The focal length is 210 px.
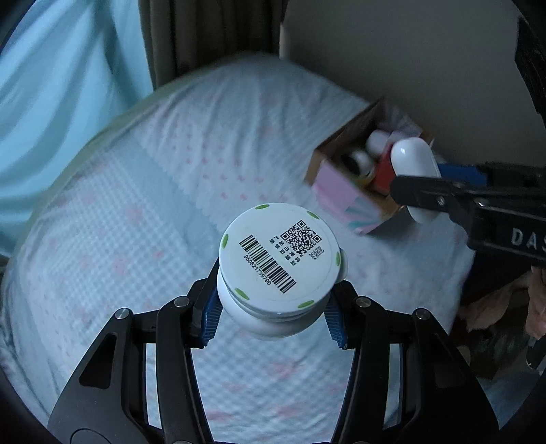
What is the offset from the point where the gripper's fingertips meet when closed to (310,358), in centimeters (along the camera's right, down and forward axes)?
(6.5, 20.4, 14.9)

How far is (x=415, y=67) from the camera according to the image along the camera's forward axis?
43.8 centimetres

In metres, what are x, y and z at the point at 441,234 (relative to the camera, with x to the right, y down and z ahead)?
(0.405, 0.051, 0.374)

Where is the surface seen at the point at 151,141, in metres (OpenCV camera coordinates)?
(-0.291, -0.174, 0.426)

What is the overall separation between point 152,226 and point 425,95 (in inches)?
34.88

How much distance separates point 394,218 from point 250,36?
33.67 inches

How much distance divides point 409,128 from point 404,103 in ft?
0.944

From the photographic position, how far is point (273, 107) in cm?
49.1

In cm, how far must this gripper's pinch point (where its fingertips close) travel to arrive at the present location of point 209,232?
25.3

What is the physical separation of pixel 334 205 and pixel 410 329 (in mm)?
328

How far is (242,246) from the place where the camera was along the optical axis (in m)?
0.081

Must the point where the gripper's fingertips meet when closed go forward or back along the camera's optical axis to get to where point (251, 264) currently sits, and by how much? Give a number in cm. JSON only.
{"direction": "back", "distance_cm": 5.5}

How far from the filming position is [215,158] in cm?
41.8

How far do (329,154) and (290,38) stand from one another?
2.310 feet

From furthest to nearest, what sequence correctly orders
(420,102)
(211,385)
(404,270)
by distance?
(420,102)
(404,270)
(211,385)

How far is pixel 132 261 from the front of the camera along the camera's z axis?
1.053 ft

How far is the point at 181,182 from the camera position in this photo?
1.283ft

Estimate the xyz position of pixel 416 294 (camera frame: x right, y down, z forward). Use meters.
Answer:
(0.292, 0.164, 0.323)

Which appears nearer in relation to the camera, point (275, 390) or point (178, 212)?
point (275, 390)

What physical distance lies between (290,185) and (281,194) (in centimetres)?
2.9

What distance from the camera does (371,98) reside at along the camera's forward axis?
2.186 feet

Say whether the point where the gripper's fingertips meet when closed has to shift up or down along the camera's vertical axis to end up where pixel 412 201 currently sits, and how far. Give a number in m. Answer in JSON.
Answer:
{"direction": "up", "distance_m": 0.042}

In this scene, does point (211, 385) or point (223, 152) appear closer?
point (211, 385)

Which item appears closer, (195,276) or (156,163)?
(195,276)

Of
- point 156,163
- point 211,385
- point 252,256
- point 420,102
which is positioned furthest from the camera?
point 420,102

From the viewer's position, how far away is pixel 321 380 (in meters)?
0.260

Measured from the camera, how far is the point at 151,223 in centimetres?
35.3
